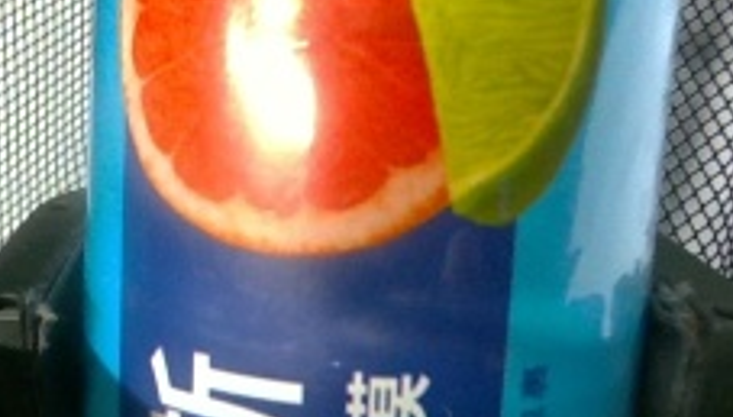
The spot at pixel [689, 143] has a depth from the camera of 17.7 cm.
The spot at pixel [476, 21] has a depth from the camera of 5.3 cm.
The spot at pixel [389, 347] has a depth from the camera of 5.6 cm.
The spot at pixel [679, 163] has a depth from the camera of 17.6 cm.
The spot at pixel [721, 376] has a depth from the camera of 7.4 cm.
